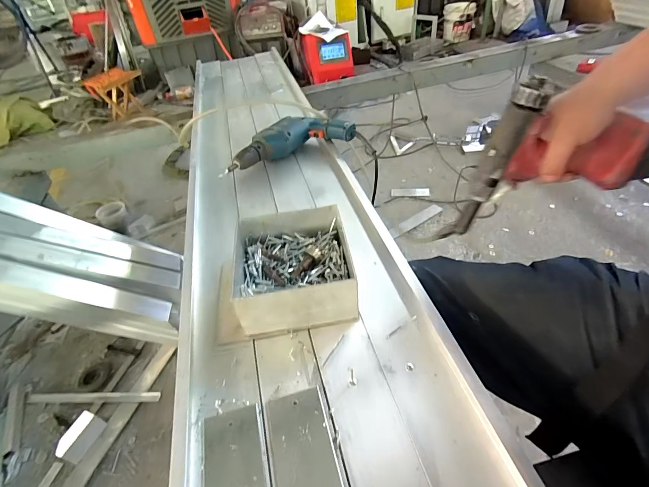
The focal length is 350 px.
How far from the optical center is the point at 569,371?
39.3 centimetres

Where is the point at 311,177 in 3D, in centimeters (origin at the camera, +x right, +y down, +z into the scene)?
(-2.7, -13.6, 72.0)

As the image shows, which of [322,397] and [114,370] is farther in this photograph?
[114,370]

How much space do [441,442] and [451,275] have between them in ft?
0.796

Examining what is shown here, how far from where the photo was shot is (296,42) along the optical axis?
2542 mm

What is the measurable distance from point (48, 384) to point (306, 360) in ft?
3.426

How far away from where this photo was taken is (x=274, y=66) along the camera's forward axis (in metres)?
1.311

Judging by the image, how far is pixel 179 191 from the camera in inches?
62.75

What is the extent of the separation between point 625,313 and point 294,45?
8.932 feet

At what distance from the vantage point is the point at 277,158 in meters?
0.775

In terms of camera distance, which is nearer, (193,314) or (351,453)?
(351,453)

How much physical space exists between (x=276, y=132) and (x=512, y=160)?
50.4 centimetres

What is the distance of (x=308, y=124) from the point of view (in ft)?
2.589

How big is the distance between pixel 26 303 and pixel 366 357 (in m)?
0.891

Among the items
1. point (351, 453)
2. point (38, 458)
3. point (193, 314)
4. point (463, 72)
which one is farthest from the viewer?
point (463, 72)

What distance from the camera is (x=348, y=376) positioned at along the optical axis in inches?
15.86

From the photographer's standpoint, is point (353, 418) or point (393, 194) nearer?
point (353, 418)

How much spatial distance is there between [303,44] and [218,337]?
2.622m

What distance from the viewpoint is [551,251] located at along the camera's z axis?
123.2 centimetres

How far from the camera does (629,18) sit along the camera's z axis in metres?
1.724

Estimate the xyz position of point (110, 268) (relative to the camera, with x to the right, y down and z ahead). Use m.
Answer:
(-0.617, 0.073, 1.005)

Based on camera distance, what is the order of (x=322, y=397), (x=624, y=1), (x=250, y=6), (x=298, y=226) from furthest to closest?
(x=250, y=6)
(x=624, y=1)
(x=298, y=226)
(x=322, y=397)

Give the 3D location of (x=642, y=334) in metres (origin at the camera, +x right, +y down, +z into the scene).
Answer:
(0.316, 0.090, 0.345)
